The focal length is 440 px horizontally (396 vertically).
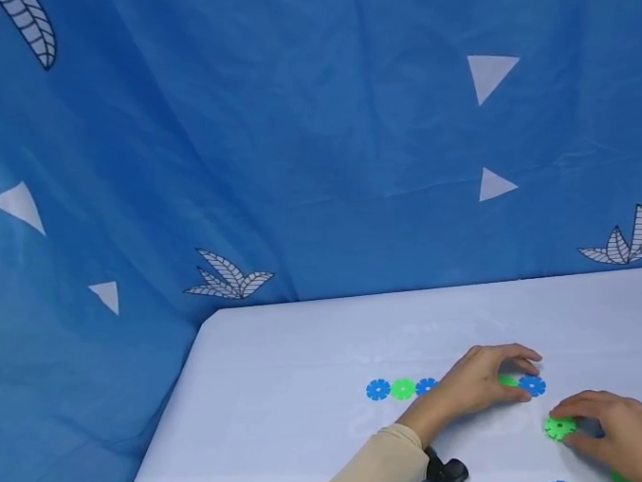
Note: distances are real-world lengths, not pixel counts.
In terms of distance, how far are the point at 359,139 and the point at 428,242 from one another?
0.641ft

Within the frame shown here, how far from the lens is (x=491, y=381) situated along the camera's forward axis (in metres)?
0.453

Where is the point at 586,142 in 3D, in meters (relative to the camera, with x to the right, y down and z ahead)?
(0.304, -0.127, 0.471)

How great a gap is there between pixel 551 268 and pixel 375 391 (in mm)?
335

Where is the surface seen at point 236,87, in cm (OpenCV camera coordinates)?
(-7.7, -16.1, 45.9)

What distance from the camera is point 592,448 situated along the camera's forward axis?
0.372 metres

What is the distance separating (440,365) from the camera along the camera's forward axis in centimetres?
55.7

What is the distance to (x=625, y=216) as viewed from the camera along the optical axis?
0.532 metres

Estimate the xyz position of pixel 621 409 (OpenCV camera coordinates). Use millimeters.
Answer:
(282, 175, 356)

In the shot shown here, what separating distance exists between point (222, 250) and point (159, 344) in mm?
167

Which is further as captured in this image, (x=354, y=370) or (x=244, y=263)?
(x=244, y=263)

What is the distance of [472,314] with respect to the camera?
2.015ft

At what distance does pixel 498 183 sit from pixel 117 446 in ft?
1.913

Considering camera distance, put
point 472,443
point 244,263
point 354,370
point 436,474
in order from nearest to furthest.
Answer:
point 436,474, point 472,443, point 354,370, point 244,263

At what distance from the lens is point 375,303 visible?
27.21 inches

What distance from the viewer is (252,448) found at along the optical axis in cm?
54.3

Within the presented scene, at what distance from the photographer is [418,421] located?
16.54 inches

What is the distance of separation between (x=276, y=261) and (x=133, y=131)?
25.2 cm

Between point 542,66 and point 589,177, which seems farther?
point 589,177

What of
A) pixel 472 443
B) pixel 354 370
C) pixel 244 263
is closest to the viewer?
pixel 472 443

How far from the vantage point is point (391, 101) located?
46.1 cm

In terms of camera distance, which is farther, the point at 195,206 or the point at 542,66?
the point at 195,206

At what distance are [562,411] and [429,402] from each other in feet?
0.494
